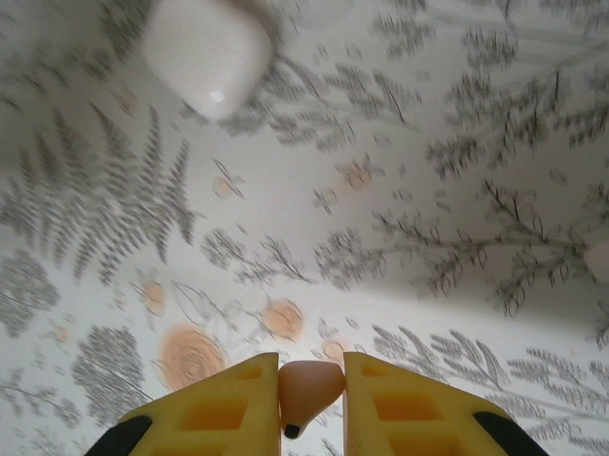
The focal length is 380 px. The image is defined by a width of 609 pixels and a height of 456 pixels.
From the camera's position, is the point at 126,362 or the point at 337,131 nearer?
the point at 337,131

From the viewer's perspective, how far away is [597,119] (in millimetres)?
120

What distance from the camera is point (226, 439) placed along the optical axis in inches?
2.29

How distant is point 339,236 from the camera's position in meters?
0.156

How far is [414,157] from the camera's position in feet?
0.468

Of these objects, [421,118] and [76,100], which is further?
[76,100]

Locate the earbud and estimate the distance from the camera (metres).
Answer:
[309, 384], 0.084 metres

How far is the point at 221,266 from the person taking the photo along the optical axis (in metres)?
0.178

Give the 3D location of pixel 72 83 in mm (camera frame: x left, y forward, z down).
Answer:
(130, 211, -81)

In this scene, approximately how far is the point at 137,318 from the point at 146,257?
0.111ft

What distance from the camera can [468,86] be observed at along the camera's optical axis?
13.4cm

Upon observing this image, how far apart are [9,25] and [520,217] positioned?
0.979 ft

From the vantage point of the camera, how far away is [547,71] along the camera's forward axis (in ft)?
0.410

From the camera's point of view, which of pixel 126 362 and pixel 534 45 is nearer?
pixel 534 45

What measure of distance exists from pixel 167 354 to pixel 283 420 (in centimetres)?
13.1

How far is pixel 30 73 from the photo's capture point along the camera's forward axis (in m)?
0.224

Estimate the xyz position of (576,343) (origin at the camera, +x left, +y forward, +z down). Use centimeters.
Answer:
(-9.1, 12.5, 3.9)
